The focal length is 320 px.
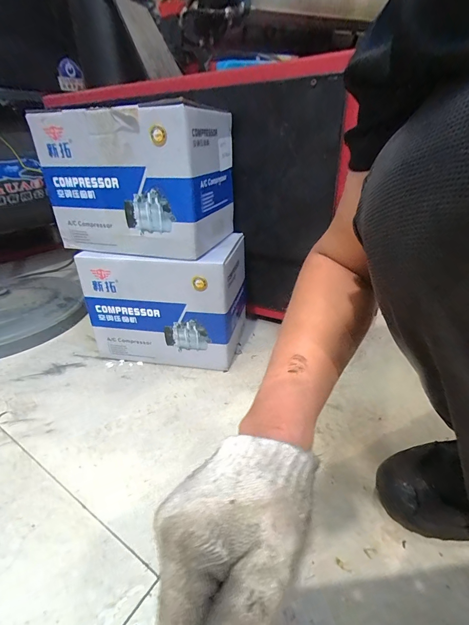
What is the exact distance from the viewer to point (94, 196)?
0.529 metres

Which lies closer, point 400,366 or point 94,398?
point 94,398

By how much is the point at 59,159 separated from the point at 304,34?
1.755 feet

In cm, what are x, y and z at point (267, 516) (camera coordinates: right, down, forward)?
(1.7, 10.6, 16.7)

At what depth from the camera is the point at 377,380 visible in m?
0.592

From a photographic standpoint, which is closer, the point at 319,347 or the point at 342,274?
the point at 319,347

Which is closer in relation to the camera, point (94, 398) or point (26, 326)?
point (94, 398)

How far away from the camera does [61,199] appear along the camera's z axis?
1.804 ft

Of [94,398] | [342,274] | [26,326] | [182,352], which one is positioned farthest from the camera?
[26,326]

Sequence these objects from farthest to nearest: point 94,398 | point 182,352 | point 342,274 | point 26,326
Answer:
point 26,326
point 182,352
point 94,398
point 342,274

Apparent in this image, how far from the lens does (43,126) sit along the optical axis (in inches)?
19.38

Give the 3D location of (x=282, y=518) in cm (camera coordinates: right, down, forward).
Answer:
(2.6, 10.9, 17.0)

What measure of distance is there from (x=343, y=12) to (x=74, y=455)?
84.6 centimetres

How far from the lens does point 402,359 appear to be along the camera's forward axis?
25.15 inches

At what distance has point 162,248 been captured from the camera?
52.9 centimetres

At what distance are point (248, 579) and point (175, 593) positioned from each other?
35 mm

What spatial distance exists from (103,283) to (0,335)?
0.310 m

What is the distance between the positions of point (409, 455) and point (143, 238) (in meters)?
0.495

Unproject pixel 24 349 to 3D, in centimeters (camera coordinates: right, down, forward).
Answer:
(-46.3, 8.1, 71.0)

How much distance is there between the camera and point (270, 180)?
1.922 feet

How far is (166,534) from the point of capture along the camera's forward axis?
166mm

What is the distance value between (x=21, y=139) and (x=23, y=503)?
0.979 meters

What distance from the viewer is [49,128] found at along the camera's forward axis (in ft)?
1.608
